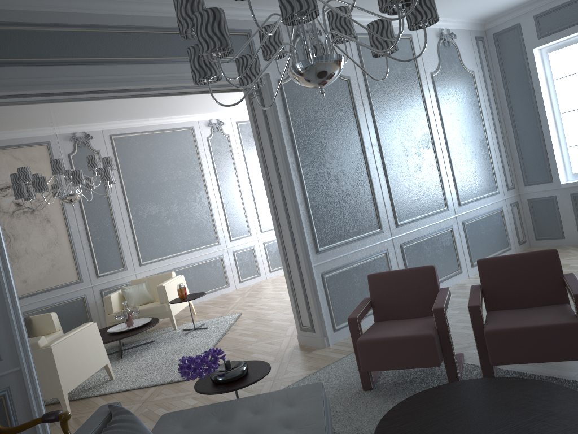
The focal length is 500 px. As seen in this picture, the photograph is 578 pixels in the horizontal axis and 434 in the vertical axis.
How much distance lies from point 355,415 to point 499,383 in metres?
0.83

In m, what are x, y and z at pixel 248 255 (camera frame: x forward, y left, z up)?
(7.93, 0.65, -0.74)

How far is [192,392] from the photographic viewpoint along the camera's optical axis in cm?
368

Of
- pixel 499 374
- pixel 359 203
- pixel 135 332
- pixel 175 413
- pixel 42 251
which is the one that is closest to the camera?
pixel 175 413

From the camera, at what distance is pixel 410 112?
16.3 feet

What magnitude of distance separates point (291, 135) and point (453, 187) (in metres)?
2.14

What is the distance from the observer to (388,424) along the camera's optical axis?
2.09m

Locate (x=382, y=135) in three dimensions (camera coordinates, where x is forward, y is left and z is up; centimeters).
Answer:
(470, -88, 68)

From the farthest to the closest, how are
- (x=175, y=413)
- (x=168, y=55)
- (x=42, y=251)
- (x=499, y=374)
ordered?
(x=42, y=251) → (x=168, y=55) → (x=499, y=374) → (x=175, y=413)

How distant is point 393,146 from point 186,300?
2.72 metres

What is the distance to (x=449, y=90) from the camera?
542 cm

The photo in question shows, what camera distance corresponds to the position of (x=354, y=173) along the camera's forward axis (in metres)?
4.42

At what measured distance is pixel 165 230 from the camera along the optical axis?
282 inches

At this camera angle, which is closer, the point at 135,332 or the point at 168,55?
the point at 168,55

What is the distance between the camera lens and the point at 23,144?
6.17 meters

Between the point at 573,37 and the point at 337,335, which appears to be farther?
the point at 573,37

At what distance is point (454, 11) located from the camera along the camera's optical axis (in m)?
5.20

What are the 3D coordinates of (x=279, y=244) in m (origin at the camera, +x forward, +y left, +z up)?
(4.22, 0.08, -0.30)

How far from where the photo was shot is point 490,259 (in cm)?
302

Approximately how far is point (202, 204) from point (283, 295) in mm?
1998

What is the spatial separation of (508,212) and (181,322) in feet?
13.6

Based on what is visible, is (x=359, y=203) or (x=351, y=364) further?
(x=359, y=203)

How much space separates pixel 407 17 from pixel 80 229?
5.63m
